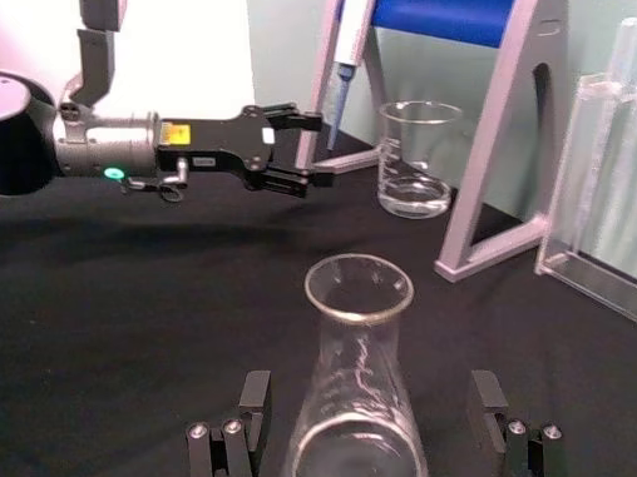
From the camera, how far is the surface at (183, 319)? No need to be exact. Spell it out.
Forty-two centimetres
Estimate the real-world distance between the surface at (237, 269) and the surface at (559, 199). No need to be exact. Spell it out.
Thirty-one centimetres
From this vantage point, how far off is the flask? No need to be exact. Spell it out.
Twenty centimetres
